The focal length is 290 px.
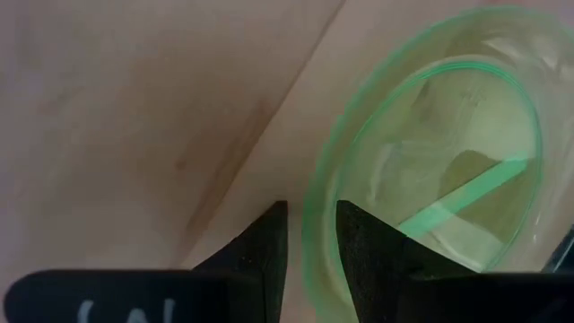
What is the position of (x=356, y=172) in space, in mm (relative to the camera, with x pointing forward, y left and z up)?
(122, -28, -3)

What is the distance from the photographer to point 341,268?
0.437 ft

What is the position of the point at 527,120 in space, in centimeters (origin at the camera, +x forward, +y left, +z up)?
(14.8, -12.3, 2.3)

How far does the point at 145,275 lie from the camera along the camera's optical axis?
3.4 cm

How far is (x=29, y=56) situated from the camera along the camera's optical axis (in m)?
0.076

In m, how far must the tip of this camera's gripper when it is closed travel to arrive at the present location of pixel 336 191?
0.017

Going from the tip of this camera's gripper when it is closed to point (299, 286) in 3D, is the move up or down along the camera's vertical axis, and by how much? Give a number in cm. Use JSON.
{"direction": "down", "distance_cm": 3.4}

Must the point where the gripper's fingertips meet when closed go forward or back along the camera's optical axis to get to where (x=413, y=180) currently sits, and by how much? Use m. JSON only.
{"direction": "forward", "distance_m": 0.023}

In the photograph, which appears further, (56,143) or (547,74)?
(547,74)

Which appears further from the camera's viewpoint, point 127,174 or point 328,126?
point 328,126

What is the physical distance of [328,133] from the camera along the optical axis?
0.367ft

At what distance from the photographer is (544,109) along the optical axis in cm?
14.9

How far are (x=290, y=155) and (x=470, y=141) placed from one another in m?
0.092

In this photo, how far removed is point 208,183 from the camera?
0.330 feet

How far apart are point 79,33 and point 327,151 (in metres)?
0.086

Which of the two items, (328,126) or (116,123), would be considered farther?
(328,126)

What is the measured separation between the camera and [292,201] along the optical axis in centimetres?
11.4

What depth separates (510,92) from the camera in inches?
5.49

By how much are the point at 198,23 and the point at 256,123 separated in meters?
0.035

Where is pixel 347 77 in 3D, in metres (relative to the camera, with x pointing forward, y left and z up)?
(0.108, -0.022, 0.032)

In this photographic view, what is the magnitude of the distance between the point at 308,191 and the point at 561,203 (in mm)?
168

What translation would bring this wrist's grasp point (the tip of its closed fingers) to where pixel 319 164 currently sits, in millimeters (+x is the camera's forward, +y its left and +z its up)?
(5, -2, 19)

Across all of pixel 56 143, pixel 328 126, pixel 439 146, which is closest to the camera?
pixel 56 143

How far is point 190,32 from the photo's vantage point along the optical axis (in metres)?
0.087

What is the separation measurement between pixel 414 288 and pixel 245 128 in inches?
2.75

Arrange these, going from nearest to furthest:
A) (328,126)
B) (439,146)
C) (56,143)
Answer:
(56,143) < (328,126) < (439,146)

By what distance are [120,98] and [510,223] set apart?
0.200 metres
